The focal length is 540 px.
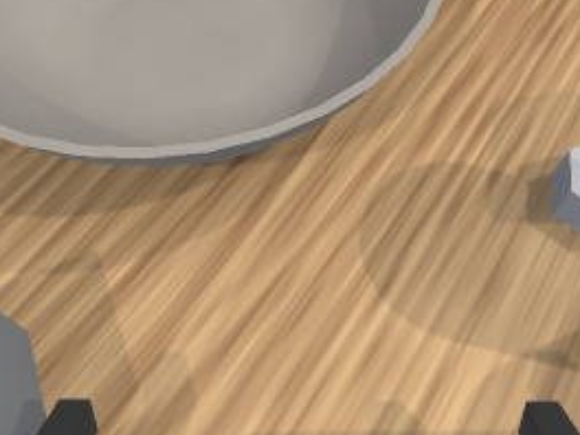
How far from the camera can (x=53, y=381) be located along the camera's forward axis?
0.456 ft

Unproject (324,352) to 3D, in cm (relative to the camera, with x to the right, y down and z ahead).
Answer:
(0.9, 3.5, 14.2)

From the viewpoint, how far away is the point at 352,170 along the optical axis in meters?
0.170

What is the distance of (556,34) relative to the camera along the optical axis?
7.84 inches

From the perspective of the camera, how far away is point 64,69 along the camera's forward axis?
7.23 inches

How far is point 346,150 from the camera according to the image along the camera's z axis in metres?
0.174

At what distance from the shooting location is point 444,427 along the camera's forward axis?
0.133 metres

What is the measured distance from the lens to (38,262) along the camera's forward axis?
6.09 inches

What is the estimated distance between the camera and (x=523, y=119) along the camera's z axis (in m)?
0.180

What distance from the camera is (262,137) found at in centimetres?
12.2
